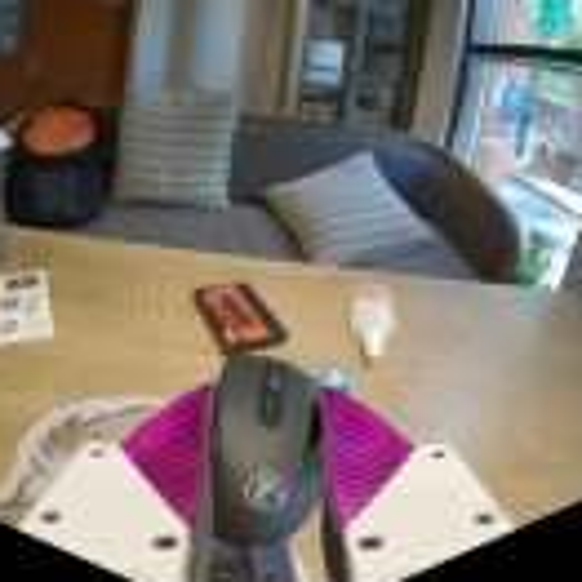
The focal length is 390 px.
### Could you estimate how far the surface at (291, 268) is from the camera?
0.61 metres.

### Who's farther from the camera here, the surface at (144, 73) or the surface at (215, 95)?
The surface at (144, 73).

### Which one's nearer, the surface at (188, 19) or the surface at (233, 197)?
The surface at (233, 197).

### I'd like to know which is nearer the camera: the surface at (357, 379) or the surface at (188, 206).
The surface at (357, 379).

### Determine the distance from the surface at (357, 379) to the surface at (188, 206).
1.06 metres.

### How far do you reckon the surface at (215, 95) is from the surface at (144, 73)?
1.39 metres.

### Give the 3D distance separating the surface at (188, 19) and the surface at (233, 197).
1.55 metres.

